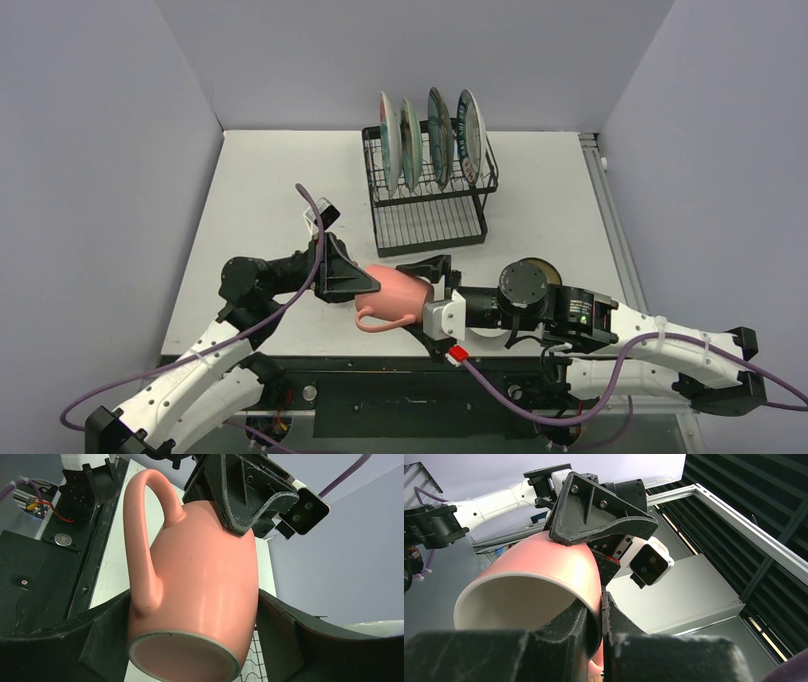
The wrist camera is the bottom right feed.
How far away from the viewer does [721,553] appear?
9.578 feet

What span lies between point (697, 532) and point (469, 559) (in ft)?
10.757

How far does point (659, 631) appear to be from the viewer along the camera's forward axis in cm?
260.3

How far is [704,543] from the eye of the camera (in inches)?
126.47

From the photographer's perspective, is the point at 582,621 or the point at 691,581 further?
the point at 691,581

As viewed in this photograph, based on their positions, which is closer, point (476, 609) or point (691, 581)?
point (476, 609)

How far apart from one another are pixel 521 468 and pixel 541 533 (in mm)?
653

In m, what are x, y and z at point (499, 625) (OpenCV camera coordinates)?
(-0.074, 0.039, 0.144)

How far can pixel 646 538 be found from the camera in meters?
0.218

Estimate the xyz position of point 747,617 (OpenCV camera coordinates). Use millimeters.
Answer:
(1976, 649, 2828)

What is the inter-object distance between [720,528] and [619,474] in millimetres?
2437

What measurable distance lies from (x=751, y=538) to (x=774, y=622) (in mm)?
2611

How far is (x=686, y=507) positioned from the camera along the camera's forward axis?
10.882 feet

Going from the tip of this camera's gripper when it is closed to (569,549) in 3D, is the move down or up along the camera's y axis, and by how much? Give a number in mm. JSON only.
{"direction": "up", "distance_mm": 31}

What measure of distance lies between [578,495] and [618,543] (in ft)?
0.268

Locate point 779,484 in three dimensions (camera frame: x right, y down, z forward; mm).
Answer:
(1579, -784, 1844)

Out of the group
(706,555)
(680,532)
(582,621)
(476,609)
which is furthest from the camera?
(680,532)

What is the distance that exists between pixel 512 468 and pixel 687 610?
104.38 inches

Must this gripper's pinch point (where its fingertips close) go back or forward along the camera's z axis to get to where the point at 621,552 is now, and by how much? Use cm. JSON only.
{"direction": "forward", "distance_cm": 10.1}

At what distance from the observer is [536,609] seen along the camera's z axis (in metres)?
0.169

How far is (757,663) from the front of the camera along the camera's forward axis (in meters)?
2.544

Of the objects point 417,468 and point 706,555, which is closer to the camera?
point 417,468

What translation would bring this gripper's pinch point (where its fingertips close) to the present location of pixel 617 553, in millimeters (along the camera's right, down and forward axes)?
(21, -38, 103)

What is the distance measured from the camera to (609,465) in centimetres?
77.5

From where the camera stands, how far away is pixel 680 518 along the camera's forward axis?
11.867ft

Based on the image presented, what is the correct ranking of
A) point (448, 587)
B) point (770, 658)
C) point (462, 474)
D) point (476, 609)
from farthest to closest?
point (770, 658), point (462, 474), point (448, 587), point (476, 609)

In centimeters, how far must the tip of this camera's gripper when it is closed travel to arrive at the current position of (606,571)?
11.0
